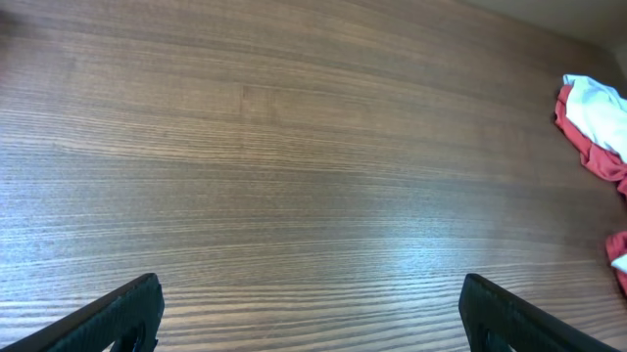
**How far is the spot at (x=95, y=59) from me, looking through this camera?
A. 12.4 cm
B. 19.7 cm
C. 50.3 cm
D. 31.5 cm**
D

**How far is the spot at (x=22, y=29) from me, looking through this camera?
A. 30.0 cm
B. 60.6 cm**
A

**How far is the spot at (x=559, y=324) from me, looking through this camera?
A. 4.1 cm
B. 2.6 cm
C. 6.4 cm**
C

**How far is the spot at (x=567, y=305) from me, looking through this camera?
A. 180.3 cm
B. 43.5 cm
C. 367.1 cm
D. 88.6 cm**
B

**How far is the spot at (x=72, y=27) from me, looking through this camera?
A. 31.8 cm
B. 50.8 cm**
A

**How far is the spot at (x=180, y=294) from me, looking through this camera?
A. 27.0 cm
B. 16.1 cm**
A

